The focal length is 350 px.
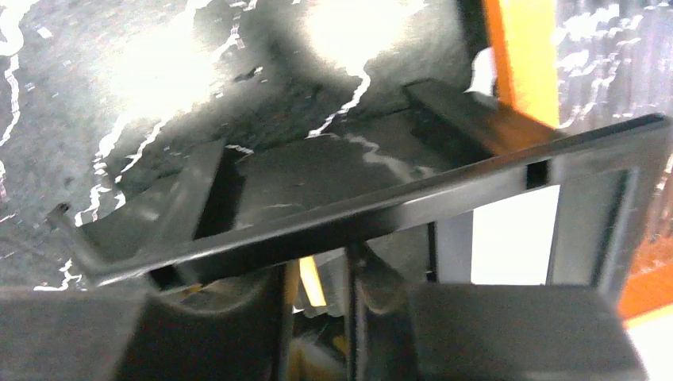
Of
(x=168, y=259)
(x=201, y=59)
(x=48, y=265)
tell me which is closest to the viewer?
(x=168, y=259)

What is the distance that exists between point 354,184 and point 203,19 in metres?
0.081

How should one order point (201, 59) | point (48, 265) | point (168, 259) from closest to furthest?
point (168, 259) < point (201, 59) < point (48, 265)

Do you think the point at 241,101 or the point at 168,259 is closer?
the point at 168,259

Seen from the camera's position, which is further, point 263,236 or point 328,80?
point 328,80

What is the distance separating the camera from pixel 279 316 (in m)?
0.092

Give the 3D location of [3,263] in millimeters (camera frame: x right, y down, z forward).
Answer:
(-154, 32, 157)

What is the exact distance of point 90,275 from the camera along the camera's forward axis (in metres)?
0.078

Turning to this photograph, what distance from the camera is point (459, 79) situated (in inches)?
5.74

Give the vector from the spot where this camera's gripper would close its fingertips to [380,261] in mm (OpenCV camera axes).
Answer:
(21, 2, -47)

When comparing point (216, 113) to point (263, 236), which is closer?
point (263, 236)

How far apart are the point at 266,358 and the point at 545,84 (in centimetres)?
13.4

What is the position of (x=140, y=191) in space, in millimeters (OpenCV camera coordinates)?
(-86, -1, 150)

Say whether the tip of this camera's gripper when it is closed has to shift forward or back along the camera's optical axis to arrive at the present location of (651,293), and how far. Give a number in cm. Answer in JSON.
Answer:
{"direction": "forward", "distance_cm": 4.6}

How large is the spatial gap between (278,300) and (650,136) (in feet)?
0.327

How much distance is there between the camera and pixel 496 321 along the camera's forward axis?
0.031m

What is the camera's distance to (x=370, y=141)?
12.9cm

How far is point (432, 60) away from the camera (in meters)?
0.140

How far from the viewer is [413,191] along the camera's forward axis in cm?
7.7

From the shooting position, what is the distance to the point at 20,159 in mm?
136

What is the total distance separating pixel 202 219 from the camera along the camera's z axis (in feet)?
0.308

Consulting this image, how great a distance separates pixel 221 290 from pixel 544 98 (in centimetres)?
13.2

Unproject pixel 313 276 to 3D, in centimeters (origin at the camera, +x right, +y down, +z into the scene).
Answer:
(-1.1, 4.0, 16.9)

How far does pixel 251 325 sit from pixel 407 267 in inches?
4.77

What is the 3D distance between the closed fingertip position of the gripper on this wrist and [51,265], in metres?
0.130

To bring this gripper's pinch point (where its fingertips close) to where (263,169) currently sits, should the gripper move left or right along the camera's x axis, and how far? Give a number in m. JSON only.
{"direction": "left", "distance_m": 0.020}

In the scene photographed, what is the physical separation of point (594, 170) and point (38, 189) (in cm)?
19.7
